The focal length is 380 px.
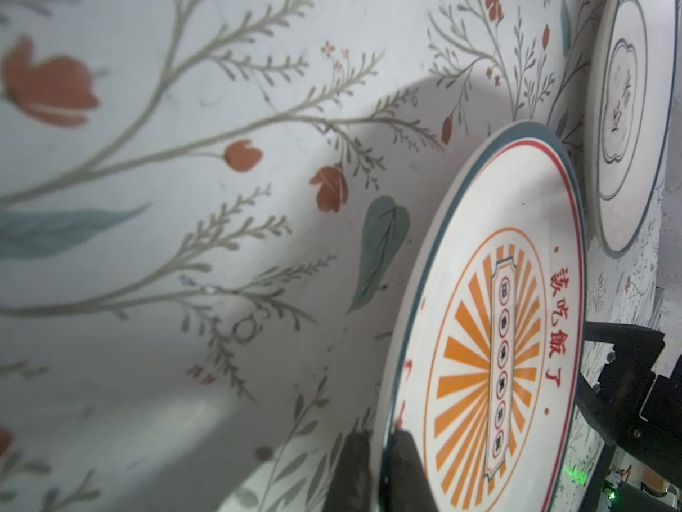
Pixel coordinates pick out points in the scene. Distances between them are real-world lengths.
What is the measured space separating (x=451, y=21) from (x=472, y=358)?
110 mm

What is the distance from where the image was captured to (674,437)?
189 mm

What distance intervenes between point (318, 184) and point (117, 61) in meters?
0.04

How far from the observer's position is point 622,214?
25.1 cm

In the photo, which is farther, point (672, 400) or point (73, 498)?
point (672, 400)

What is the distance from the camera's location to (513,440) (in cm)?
17.8

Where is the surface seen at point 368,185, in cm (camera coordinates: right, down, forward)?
(0.8, -1.9, 10.4)

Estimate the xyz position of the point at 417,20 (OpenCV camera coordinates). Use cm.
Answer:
(2.2, -6.4, 10.5)

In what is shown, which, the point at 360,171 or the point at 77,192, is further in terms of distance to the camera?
the point at 360,171

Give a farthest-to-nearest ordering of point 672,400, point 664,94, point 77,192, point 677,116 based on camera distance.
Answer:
point 677,116
point 664,94
point 672,400
point 77,192

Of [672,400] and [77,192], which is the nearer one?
[77,192]

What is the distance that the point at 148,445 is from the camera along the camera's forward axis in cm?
8.0

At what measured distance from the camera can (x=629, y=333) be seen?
0.674ft

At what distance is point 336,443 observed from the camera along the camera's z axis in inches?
4.47

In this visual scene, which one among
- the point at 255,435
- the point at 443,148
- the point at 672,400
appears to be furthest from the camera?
the point at 672,400

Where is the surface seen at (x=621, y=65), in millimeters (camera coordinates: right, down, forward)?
(173, -110, 211)

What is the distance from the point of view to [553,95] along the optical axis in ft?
0.55

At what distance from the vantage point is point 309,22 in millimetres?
84

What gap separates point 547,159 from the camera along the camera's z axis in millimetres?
142

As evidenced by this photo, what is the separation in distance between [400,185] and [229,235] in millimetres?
53

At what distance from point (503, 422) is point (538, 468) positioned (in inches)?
1.87

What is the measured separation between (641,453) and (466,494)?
0.416 feet

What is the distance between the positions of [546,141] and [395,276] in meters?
0.08
